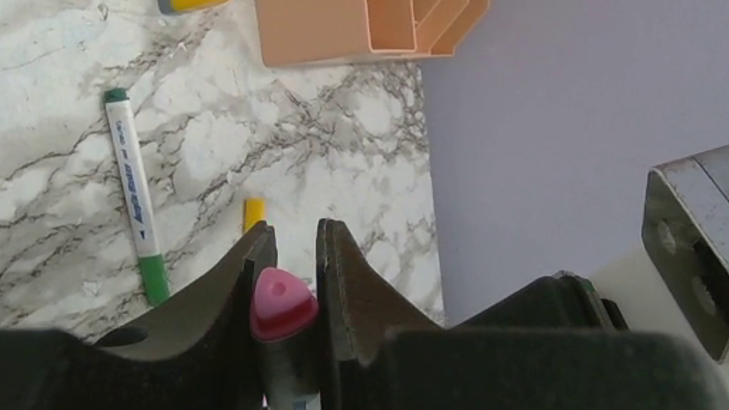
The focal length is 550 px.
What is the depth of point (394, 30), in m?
0.431
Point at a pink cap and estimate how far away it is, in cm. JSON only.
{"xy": [284, 305], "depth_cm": 10.9}
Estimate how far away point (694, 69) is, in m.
0.564
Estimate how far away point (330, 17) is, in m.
0.376
